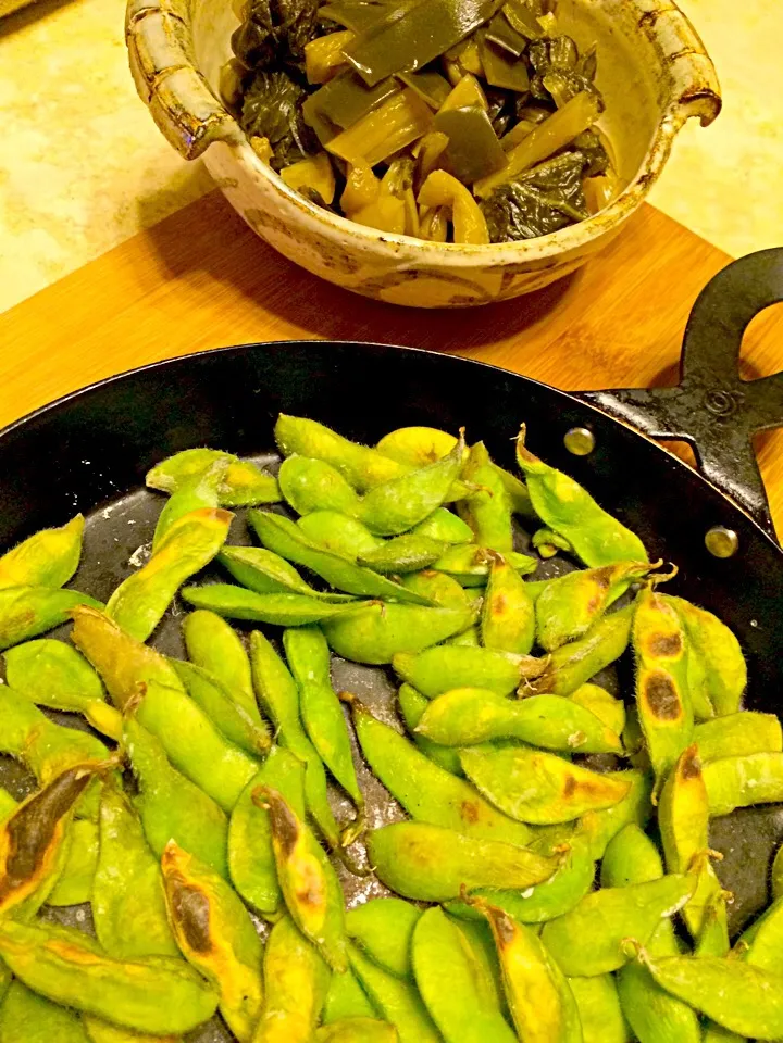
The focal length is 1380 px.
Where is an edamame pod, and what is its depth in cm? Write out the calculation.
Location: (291, 728)
Opposite edges: (255, 630), (335, 847)
Size in the image = sqrt((335 - 255)**2 + (847 - 630)**2) = 231 px
Physical size ~ 6.0 cm
Distance = focal length * physical size / size in the image = 1380 * 6.0 / 231 = 35.8 cm
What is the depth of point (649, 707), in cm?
36.2
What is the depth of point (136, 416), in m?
0.394
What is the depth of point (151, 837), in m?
0.337
